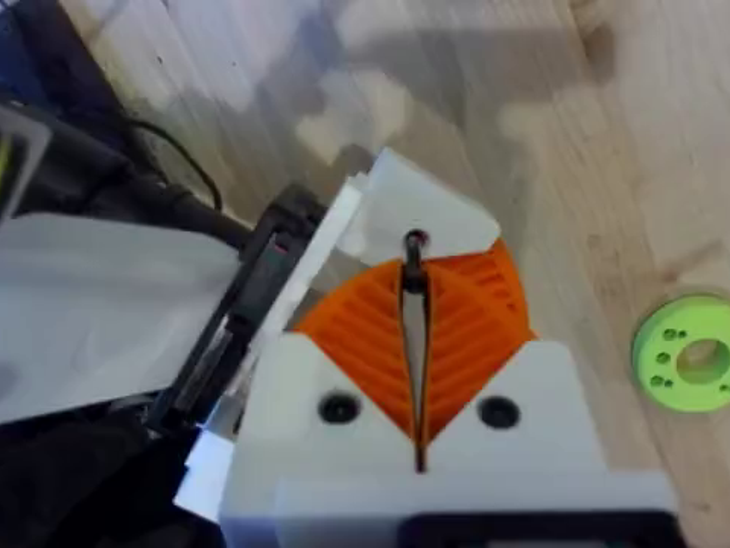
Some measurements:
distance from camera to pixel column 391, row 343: 16.8 centimetres
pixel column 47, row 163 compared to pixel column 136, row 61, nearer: Pixel column 47, row 163
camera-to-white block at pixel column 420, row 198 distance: 20.1 centimetres
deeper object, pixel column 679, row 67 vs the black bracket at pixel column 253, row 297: Pixel column 679, row 67
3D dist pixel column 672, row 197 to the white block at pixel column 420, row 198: 25.2 centimetres
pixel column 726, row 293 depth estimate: 38.6 centimetres
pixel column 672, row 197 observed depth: 36.6 centimetres
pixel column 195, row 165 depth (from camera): 38.2 centimetres
